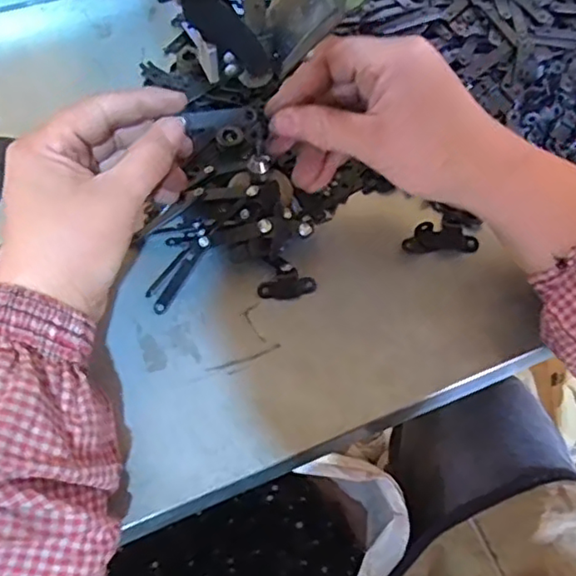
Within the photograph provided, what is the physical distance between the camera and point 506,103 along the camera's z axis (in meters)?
0.411

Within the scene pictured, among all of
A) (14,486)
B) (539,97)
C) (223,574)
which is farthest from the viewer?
(223,574)

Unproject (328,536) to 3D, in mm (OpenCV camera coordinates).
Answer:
(45, 277, 680)

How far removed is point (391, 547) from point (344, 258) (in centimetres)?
27.4

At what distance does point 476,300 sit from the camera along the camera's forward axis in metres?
0.360

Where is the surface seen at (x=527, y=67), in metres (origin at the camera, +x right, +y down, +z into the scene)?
(0.166, -0.153, 0.424)

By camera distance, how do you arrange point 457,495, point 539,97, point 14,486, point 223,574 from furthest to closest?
point 223,574
point 457,495
point 539,97
point 14,486

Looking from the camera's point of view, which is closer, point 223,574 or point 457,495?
point 457,495

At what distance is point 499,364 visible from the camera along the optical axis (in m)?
0.342

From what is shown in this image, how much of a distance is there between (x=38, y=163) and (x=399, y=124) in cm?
17.3

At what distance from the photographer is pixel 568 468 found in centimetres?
51.5

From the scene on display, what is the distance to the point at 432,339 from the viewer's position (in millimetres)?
347

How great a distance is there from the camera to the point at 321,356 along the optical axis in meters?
0.341

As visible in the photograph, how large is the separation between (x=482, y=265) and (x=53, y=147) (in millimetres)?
247

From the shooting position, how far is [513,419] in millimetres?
524

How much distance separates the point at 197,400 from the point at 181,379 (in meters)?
0.016

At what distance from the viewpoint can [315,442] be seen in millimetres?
320

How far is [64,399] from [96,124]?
0.134 metres

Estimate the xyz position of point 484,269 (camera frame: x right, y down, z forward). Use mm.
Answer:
(119, -11, 368)

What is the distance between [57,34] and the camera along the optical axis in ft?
1.518

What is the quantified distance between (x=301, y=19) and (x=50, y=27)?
0.283m

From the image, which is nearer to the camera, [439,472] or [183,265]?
[183,265]

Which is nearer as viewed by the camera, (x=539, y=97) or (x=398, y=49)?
(x=398, y=49)
